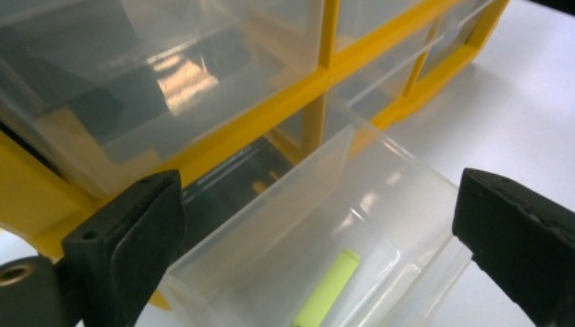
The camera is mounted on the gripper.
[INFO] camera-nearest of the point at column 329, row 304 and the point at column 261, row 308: point at column 329, row 304
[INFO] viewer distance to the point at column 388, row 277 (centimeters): 20.8
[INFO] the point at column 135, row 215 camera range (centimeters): 6.8
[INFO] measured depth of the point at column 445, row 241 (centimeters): 11.7
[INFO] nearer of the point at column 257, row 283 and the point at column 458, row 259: point at column 458, row 259
